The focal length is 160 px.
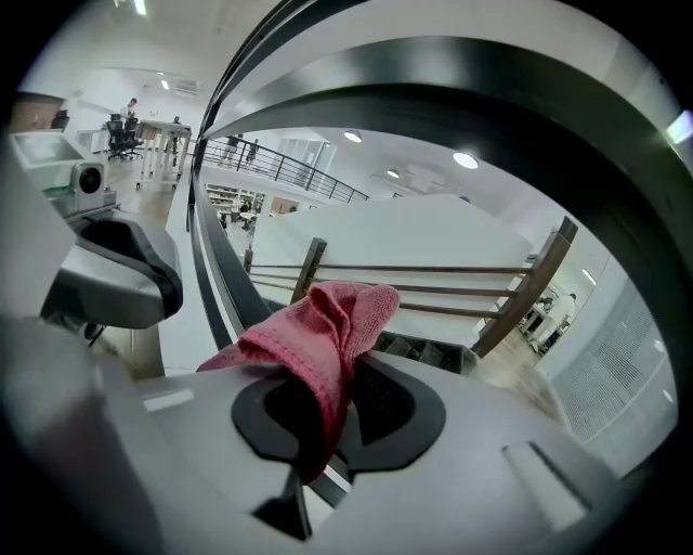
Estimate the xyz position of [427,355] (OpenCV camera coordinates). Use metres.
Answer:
(0.587, 0.599, 1.032)

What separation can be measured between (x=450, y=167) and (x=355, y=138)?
3.077 metres

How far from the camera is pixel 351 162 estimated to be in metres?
5.831

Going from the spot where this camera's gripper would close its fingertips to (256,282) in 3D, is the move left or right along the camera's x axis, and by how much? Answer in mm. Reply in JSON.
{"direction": "left", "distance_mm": 1848}

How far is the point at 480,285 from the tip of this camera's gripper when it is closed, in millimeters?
1344

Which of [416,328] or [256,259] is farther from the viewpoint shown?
[256,259]

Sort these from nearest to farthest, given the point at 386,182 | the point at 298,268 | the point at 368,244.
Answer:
the point at 368,244 → the point at 298,268 → the point at 386,182

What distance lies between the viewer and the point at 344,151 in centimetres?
529.7

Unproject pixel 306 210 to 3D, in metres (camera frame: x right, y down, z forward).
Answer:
(-0.526, -0.833, 2.150)

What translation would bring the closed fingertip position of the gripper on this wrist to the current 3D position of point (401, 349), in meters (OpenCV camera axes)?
(0.451, 0.567, 1.089)

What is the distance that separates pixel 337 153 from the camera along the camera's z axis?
5.199m

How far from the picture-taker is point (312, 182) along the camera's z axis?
5494mm

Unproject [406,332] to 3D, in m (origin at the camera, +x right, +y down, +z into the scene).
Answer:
(0.539, 0.534, 1.345)

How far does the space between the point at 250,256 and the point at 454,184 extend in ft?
21.028

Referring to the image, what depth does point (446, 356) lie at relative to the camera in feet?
3.449

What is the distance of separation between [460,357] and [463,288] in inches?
19.41

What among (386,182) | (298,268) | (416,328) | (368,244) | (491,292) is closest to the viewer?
(491,292)

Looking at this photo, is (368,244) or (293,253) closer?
(368,244)

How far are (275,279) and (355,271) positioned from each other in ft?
5.370

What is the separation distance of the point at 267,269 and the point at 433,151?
5.475 metres

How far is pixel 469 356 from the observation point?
3.094 ft

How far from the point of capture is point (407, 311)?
4.422 ft

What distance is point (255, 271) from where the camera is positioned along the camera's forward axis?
10.569 feet

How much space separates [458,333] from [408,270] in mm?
650

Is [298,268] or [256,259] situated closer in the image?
[298,268]

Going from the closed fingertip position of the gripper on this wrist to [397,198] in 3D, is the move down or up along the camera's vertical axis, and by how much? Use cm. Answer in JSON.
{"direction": "up", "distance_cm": 71.1}

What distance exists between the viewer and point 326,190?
576.0 cm
